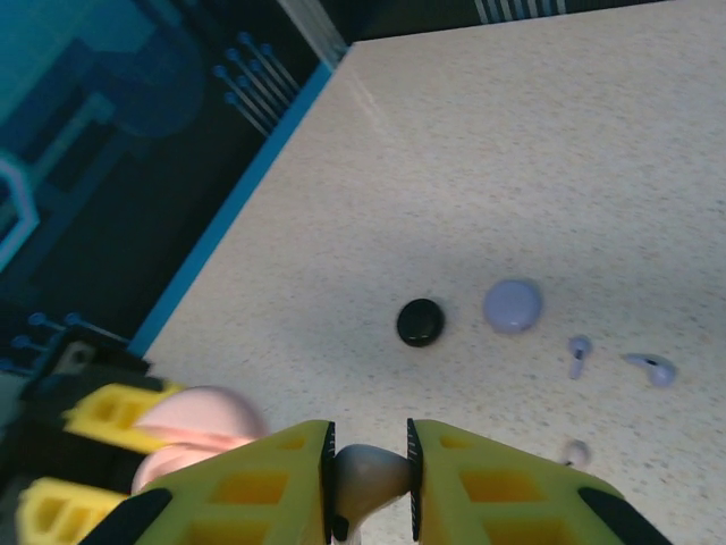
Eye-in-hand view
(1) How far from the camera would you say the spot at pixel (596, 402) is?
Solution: 0.334 meters
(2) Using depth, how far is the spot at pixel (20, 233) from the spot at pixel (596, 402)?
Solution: 0.702 meters
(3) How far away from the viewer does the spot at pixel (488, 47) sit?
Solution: 0.604 meters
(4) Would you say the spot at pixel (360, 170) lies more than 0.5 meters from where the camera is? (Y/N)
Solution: Y
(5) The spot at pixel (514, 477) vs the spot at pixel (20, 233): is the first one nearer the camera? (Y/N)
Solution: Y
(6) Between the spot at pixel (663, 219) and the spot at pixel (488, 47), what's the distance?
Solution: 0.362 meters
